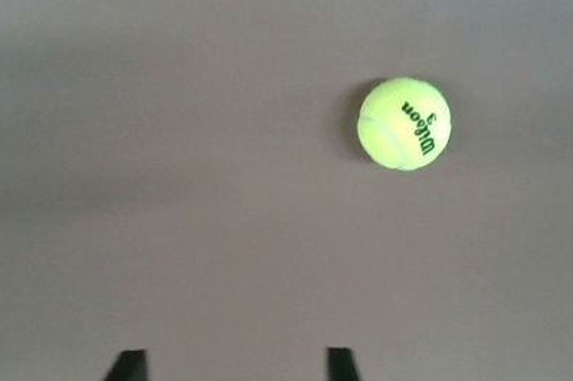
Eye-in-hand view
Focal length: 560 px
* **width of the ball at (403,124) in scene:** 64 mm
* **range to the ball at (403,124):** 389 mm
